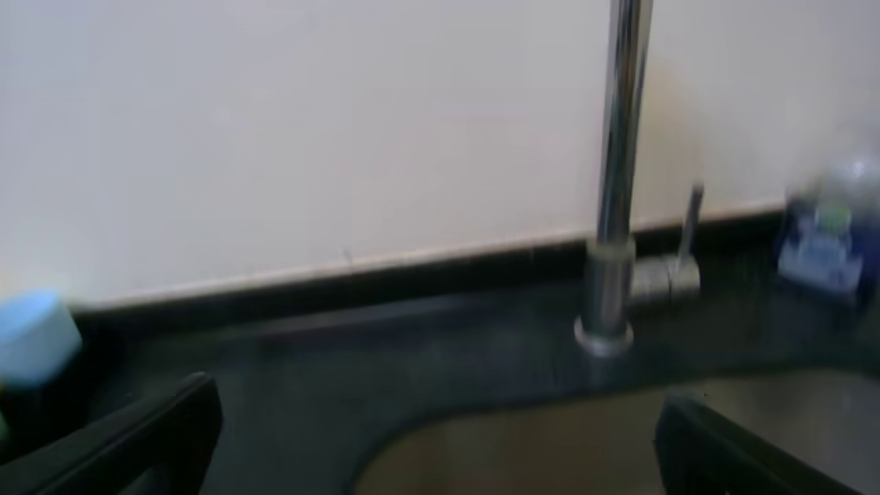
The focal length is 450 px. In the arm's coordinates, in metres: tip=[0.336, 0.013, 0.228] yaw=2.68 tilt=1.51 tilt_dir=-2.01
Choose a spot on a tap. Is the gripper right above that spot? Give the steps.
Tap: pixel (615, 180)
Where the gripper would land: below the picture
Offset right in the picture ≈ 0.107 m
Offset up in the picture ≈ 0.229 m
Picture right, in the arm's axes = (cos(yaw), sin(yaw)) = (cos(2.68), sin(2.68)) = (-0.895, 0.445)
Picture up, in the arm's axes = (-sin(yaw), cos(yaw)) = (-0.445, -0.895)
Move = offset right · picture right + offset up · picture up = 0.107 · (-0.895, 0.445) + 0.229 · (-0.445, -0.895) = (-0.198, -0.157) m
Target = tip + move = (0.336, 0.013) + (-0.198, -0.157) = (0.138, -0.144) m
Length of the move = √((-0.198)² + (-0.157)²) = 0.253 m
Lined up (within 0.02 m)? 0.253 ≥ 0.02, so no
